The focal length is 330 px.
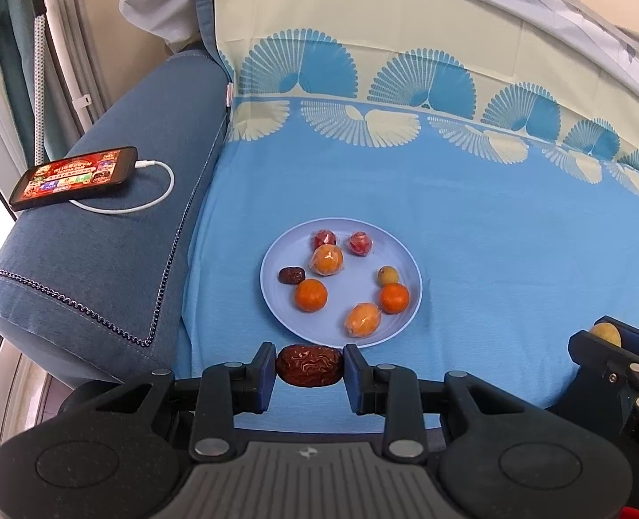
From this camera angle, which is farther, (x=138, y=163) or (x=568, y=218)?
(x=568, y=218)

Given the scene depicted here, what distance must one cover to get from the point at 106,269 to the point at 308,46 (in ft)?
2.015

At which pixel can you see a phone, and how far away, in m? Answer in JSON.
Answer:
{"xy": [75, 178], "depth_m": 0.282}

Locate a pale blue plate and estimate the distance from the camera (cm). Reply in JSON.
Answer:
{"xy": [276, 259], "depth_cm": 42.8}

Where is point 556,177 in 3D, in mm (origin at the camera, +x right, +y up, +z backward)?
(576, 204, -632)

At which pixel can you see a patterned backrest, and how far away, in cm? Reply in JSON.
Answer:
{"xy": [409, 33], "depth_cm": 59.1}

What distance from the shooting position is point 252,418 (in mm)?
309

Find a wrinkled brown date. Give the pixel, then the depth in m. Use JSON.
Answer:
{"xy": [308, 366], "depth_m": 0.132}

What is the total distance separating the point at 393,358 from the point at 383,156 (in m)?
0.412

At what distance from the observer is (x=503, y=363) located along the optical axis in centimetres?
35.5

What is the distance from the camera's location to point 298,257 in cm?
43.8

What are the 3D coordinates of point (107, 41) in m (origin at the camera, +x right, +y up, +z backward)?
(-0.649, 0.687, -0.691)

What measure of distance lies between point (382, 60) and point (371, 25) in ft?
0.289

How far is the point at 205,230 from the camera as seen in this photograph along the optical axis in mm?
449

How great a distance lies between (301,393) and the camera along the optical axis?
13.00 inches

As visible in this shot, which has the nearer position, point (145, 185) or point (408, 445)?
point (408, 445)

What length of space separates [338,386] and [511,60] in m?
0.830

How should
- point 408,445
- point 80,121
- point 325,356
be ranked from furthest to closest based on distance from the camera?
1. point 80,121
2. point 325,356
3. point 408,445

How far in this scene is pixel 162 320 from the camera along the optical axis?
325mm

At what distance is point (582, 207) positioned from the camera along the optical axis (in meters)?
0.569

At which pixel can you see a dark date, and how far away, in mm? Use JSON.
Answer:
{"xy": [292, 275], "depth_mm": 403}

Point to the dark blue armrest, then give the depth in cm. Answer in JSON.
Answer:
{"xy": [112, 241], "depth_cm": 28.0}

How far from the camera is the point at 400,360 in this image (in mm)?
355
